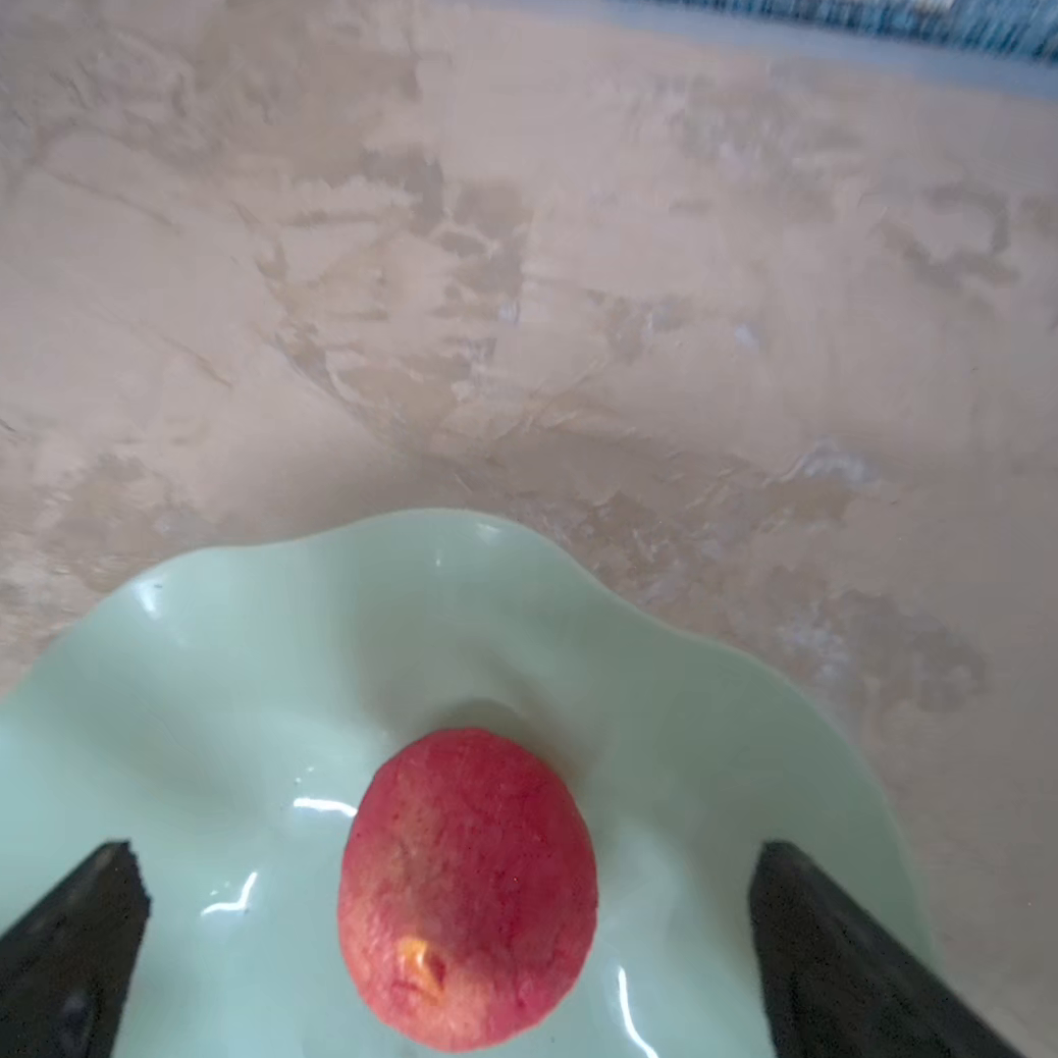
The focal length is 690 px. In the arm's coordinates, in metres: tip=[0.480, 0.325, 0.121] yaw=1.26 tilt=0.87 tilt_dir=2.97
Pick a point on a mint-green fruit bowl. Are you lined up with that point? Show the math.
Mint-green fruit bowl: pixel (202, 727)
Where the gripper would land if lowered vertically: (477, 863)
Gap right in the image ≈ -0.071 m
Gap up in the image ≈ 0.028 m
Image right, in the arm's axes = (cos(yaw), sin(yaw)) = (cos(1.26), sin(1.26)) = (0.306, 0.952)
Image up, in the arm's axes = (-sin(yaw), cos(yaw)) = (-0.952, 0.306)
Move = gap right × image right + gap up × image up = -0.071 × (0.306, 0.952) + 0.028 × (-0.952, 0.306) = (-0.048, -0.059) m
Goal = tip + move = (0.480, 0.325) + (-0.048, -0.059) = (0.432, 0.266) m
Length of the move = √((-0.048)² + (-0.059)²) = 0.076 m
Lined up (within 0.02 m)? 0.076 ≥ 0.02, so no
